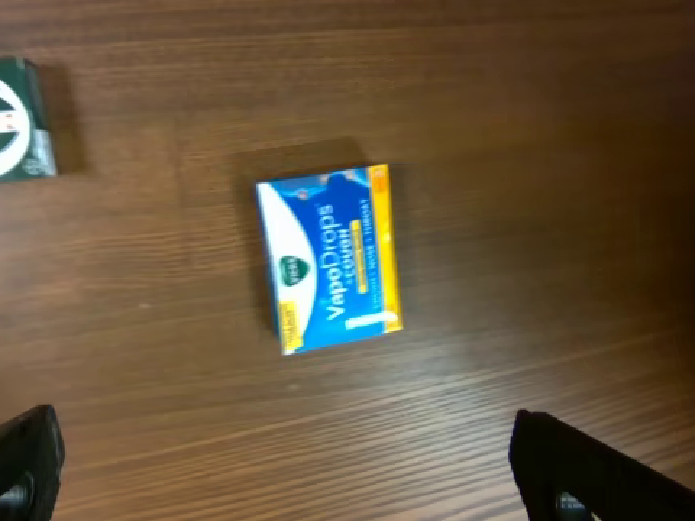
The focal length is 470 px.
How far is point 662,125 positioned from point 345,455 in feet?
1.161

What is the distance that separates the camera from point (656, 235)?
408 mm

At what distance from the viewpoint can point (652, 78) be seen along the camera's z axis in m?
0.375

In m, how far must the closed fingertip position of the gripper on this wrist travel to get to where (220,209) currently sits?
0.227

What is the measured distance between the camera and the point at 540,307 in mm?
389

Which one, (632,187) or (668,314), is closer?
(632,187)

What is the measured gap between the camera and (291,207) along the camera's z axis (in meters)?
0.283

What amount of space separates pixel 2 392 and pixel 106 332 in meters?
0.077

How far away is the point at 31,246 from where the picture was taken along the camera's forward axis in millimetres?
268

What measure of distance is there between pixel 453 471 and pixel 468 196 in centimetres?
22.7

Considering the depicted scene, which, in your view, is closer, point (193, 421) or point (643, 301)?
point (193, 421)

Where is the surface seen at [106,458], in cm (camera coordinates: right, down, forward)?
(-16.7, 13.7, 30.9)

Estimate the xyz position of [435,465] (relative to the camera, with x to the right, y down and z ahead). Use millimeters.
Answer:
(70, 167, 392)

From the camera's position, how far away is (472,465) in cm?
40.3

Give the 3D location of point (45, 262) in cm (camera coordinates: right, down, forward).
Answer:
(-18.7, 0.1, 27.3)

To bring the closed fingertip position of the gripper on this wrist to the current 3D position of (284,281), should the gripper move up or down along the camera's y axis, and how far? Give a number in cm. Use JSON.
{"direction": "up", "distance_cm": 2.1}

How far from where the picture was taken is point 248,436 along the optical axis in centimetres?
33.7

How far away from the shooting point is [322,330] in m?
0.306

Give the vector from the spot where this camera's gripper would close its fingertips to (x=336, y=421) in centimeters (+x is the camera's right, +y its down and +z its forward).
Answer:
(0.1, 8.8, 26.2)

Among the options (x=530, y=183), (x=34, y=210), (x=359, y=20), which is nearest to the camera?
(x=34, y=210)

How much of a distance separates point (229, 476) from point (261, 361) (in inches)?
3.68

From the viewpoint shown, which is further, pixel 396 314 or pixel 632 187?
pixel 632 187

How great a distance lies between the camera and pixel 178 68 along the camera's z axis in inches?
10.80

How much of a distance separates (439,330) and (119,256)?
235 millimetres

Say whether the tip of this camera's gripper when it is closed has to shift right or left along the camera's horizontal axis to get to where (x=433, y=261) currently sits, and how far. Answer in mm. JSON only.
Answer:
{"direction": "right", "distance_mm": 72}

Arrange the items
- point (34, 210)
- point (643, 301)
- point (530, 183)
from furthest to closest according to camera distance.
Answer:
1. point (643, 301)
2. point (530, 183)
3. point (34, 210)

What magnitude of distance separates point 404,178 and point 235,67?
0.134 meters
